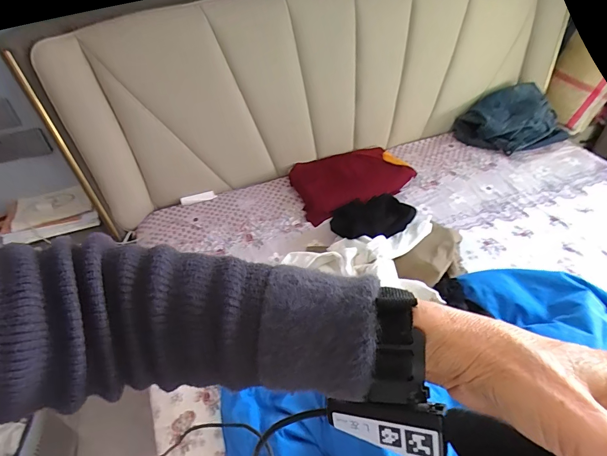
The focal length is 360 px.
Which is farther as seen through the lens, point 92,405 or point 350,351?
point 92,405

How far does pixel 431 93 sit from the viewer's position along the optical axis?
148.7 cm

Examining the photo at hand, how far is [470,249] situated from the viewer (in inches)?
44.37

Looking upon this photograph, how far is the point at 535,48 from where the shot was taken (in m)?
1.541

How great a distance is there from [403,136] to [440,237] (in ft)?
2.251

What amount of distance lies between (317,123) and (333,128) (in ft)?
0.243

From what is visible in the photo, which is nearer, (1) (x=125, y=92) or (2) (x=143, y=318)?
(2) (x=143, y=318)

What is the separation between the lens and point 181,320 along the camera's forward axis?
7.70 inches

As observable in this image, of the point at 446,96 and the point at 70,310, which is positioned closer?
the point at 70,310

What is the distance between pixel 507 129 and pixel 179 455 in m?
1.566

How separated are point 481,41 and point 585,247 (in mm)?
870

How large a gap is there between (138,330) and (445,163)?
57.82 inches

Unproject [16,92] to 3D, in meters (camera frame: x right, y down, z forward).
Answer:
(-0.856, -0.404, 1.072)

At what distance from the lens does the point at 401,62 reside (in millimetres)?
1391

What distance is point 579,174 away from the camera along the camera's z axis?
139.1cm

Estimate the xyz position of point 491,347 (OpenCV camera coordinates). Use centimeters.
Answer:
(9.3, 5.9, 17.8)

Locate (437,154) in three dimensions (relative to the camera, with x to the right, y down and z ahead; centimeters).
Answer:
(56.7, -31.1, 151.6)

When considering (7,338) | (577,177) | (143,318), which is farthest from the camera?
(577,177)

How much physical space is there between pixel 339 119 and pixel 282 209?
1.371 ft

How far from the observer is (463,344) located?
0.184m

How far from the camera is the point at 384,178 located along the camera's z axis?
131.8cm

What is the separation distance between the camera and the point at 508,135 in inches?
57.65

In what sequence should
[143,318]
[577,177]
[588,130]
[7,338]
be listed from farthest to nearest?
[588,130] → [577,177] → [143,318] → [7,338]
